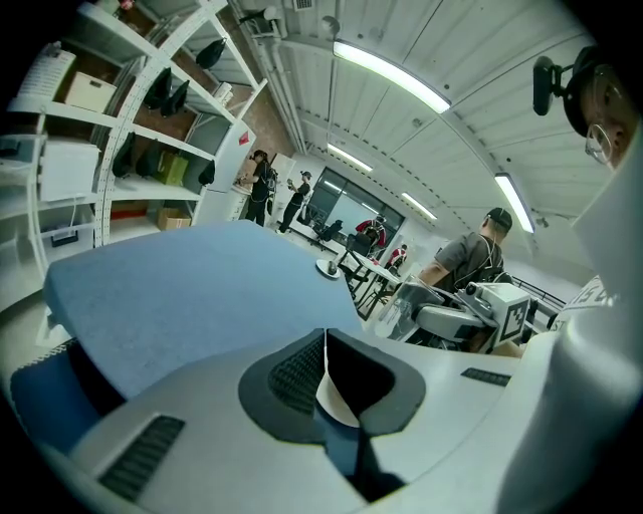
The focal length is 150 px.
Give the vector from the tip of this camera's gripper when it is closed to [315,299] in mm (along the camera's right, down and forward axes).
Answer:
(-26, 80, 323)

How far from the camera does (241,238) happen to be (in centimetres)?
52.0

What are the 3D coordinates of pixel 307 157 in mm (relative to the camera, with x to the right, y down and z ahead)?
(-438, -3039, 4257)

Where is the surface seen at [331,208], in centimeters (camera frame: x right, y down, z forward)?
(28.3, -144.1, 462.7)

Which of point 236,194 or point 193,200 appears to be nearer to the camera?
point 193,200

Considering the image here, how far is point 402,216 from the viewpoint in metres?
4.525

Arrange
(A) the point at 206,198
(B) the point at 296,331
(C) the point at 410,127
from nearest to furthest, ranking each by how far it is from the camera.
(B) the point at 296,331 < (A) the point at 206,198 < (C) the point at 410,127

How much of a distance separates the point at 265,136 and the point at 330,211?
2753 mm

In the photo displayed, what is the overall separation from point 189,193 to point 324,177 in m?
3.954

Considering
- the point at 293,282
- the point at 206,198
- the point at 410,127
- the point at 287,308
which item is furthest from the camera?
the point at 410,127

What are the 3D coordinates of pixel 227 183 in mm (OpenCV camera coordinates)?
(-1159, -876, 1592)

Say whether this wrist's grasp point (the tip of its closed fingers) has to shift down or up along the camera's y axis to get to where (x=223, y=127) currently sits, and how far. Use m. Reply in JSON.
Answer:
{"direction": "up", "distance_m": 1.313}

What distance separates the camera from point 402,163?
108.39 inches

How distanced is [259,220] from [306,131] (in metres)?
2.844

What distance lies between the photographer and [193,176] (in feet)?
3.891

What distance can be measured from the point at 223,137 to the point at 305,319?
5.856 feet

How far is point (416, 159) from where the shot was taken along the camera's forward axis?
2.346m

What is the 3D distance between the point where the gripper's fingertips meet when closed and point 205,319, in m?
0.212

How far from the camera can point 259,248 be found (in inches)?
21.05

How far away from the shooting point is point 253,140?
5.071ft

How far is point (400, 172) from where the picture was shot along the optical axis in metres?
2.908

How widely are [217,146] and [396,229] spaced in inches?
194.47

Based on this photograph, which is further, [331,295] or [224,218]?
[224,218]

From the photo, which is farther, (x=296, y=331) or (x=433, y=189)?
(x=433, y=189)

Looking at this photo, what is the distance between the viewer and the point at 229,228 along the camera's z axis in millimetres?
528

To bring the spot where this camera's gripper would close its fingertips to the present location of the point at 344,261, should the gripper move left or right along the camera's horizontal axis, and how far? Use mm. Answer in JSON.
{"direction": "right", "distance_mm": 359}

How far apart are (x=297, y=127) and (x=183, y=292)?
383.6cm
